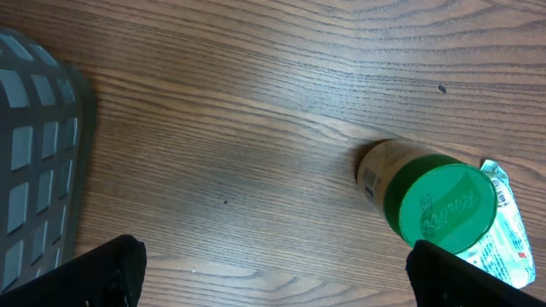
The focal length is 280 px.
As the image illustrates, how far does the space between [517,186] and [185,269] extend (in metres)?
0.335

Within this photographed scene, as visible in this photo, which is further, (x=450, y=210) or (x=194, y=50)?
(x=194, y=50)

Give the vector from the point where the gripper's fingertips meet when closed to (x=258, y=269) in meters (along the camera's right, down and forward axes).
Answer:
(-0.014, 0.082, 0.180)

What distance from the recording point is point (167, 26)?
222 millimetres

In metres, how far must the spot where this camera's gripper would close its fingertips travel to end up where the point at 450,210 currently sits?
0.142

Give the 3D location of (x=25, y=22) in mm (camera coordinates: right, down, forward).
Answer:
(-197, -104, 218)

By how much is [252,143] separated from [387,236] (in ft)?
0.533

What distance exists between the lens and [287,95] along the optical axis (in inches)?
9.41

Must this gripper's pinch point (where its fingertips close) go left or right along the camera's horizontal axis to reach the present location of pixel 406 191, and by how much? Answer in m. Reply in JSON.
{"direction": "right", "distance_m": 0.085}

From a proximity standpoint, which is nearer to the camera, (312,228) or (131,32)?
(131,32)

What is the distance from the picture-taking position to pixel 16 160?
0.140 metres

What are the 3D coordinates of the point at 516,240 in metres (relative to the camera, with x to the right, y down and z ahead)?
(0.216, 0.077, 0.245)

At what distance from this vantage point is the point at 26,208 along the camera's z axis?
15.7 cm

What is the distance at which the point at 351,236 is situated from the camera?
0.890 ft

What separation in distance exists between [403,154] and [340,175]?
0.216ft

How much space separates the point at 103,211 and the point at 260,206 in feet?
0.477

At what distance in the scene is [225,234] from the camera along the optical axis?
0.265 meters

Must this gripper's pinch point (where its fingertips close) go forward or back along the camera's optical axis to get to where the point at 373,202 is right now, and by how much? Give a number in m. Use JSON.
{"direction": "forward", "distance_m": 0.124}

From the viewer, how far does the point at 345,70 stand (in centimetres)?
23.6

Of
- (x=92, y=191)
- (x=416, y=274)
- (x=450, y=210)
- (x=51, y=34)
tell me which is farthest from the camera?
(x=92, y=191)

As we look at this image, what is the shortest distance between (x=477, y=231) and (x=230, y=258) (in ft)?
0.673

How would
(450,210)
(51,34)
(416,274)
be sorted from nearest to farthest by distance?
1. (416,274)
2. (450,210)
3. (51,34)

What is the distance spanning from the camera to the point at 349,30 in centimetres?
22.9

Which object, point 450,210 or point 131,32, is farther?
point 131,32

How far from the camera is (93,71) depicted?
0.228 m

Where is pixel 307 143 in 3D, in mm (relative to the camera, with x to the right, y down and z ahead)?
(30, -9, 249)

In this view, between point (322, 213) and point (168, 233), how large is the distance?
5.83 inches
